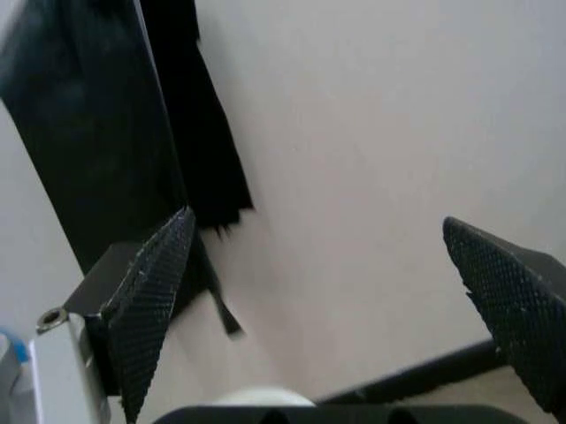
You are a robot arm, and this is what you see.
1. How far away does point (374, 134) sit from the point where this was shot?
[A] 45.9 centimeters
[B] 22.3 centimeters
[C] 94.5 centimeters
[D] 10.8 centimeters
A
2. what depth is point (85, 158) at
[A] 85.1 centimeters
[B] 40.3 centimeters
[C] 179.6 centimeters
B
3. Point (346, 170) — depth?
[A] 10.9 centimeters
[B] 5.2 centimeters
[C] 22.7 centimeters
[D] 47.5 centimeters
D
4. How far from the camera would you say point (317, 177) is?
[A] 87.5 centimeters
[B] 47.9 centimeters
B
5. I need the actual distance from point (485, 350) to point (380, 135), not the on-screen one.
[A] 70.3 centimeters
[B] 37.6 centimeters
B
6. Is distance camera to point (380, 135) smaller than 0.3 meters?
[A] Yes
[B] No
B
